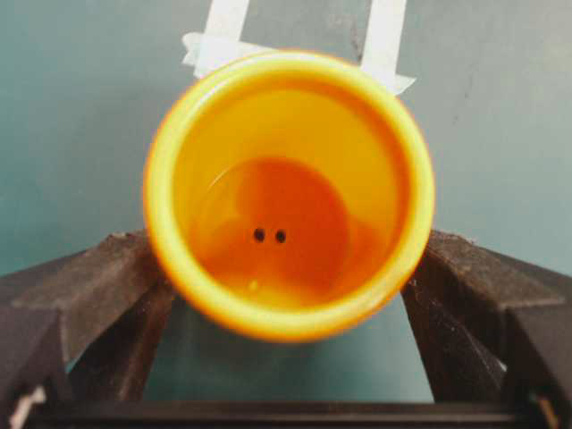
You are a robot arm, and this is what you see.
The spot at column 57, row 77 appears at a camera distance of 182 millimetres.
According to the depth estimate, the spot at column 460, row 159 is 186 millimetres from the camera.
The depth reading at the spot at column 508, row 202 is 184 millimetres.
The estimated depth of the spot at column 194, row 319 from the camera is 167 millimetres.
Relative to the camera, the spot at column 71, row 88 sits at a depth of 182 millimetres.
